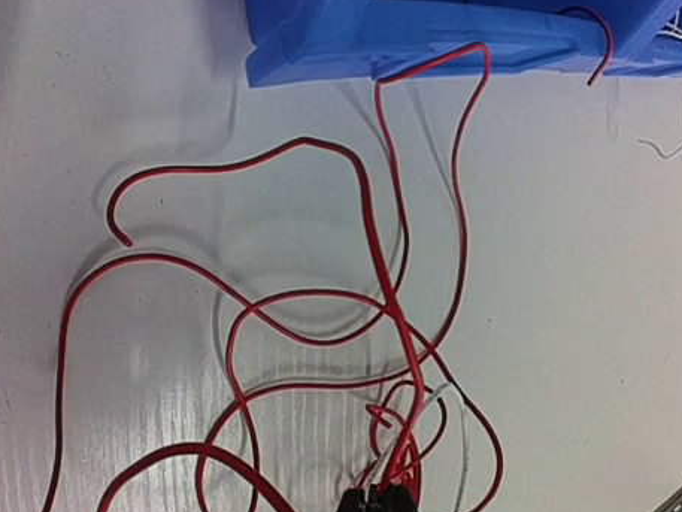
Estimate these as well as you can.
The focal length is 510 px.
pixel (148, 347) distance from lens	14 cm.
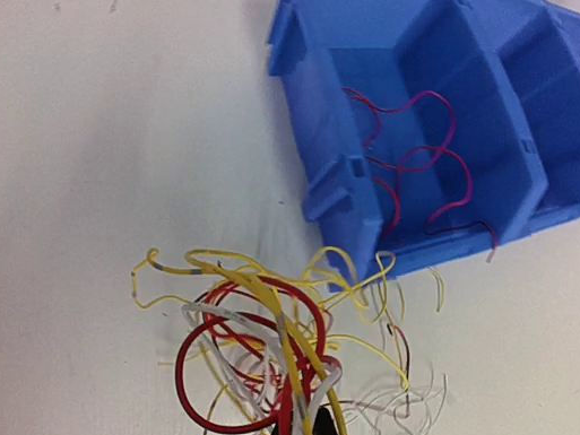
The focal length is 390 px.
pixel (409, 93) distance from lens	36 cm.
